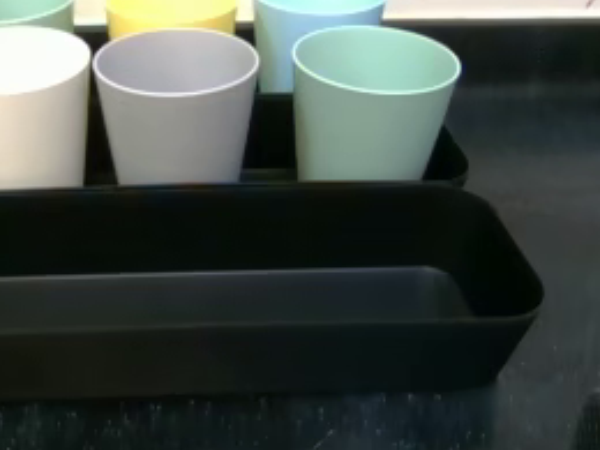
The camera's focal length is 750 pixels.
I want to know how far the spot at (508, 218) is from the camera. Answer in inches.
16.1 in.
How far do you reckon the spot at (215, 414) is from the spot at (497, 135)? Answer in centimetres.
28.4 cm.
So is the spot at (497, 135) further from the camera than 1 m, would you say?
No.
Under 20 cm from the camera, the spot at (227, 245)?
No.
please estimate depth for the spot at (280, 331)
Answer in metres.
0.265 m.
